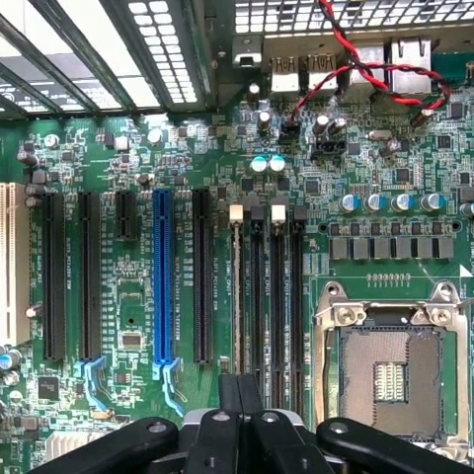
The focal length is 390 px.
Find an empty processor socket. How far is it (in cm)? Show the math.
Position in the image: (390, 371)
Edge pixels: (340, 381), (440, 383)
Size in pixels = √((440 - 340)² + (383 - 381)²) = 100 px
True size ≈ 5.0 cm
Depth = focal length × true size / size in pixels = 390 × 5.0 / 100 = 19.5 cm
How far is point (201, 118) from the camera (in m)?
0.210
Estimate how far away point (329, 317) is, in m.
0.201
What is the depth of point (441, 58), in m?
0.186
